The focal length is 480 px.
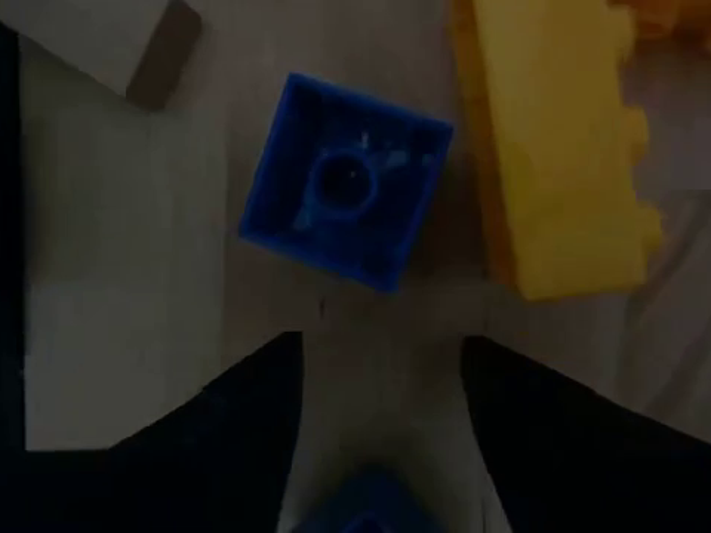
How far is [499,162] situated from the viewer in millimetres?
73

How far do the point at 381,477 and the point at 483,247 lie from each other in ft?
0.186

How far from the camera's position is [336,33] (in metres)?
0.103

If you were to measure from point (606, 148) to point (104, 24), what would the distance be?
0.329ft

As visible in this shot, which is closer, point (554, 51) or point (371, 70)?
point (554, 51)

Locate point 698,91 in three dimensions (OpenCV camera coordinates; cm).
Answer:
(6.6, -3.4, 9.4)

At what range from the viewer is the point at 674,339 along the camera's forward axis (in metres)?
0.099

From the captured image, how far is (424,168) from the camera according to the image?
0.280ft

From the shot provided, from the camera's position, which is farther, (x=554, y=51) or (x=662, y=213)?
(x=662, y=213)

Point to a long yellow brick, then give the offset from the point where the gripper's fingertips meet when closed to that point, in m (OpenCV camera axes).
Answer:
[554, 148], offset (0.021, -0.036, -0.039)

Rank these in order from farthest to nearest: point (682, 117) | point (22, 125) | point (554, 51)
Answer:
1. point (22, 125)
2. point (682, 117)
3. point (554, 51)

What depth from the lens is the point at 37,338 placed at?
0.121 metres

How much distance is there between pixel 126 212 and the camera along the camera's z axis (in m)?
0.114

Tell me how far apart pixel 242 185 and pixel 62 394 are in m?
0.073

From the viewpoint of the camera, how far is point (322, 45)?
0.339ft

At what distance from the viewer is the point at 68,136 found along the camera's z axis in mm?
114

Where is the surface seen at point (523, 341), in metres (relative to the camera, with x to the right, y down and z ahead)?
(0.036, 0.016, 0.104)

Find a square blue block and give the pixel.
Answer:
(342,182)

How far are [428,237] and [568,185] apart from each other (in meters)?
0.037
